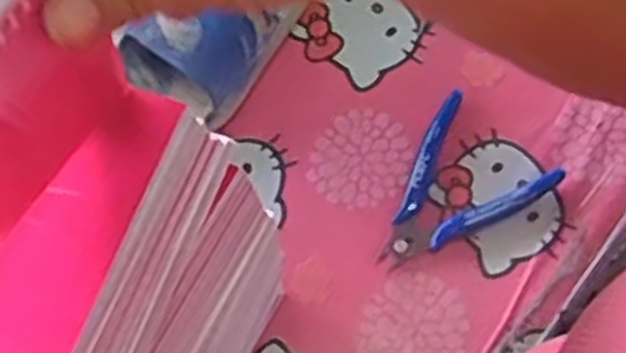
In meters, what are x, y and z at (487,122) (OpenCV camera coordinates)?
(0.112, -0.035, 0.560)

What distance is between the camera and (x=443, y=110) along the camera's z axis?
553 millimetres

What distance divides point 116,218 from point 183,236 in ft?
0.152

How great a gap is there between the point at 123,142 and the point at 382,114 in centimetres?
26.9

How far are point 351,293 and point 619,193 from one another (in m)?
0.178

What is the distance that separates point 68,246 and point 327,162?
26.2 cm

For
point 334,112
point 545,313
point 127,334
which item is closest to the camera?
point 127,334

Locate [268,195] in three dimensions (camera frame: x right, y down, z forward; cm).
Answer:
(-2.7, 1.2, 55.4)

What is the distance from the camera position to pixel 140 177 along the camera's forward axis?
0.324 metres

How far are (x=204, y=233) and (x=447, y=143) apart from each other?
23.0 centimetres

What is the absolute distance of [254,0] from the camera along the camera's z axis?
27.4 centimetres

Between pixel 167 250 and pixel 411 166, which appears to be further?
pixel 411 166

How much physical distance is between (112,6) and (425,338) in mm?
310

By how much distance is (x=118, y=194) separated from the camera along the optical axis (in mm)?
322

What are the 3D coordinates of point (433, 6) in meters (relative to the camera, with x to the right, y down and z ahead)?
(0.045, -0.064, 0.332)

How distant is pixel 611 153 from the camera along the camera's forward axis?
1.784 feet

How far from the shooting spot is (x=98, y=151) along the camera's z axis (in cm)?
32.3

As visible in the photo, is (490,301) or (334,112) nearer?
(490,301)

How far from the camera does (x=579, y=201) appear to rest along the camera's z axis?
537 mm

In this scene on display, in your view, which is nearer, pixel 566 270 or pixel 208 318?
pixel 208 318

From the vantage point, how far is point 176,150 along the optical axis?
0.330 meters

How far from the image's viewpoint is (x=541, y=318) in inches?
20.13

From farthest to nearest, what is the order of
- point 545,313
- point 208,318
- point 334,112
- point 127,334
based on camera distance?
1. point 334,112
2. point 545,313
3. point 208,318
4. point 127,334
